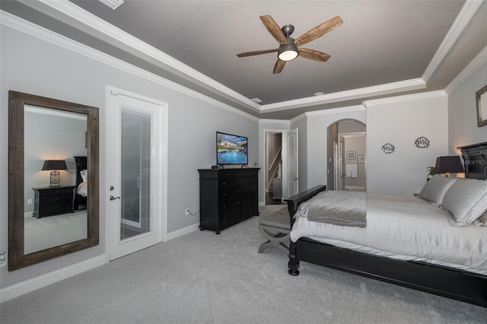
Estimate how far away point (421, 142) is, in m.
4.20
